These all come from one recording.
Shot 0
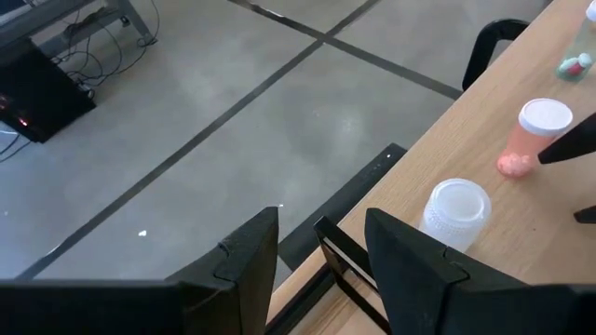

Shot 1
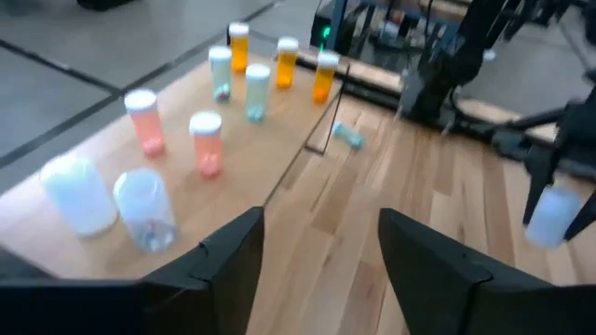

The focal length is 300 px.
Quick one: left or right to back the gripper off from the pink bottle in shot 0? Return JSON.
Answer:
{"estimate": "left"}
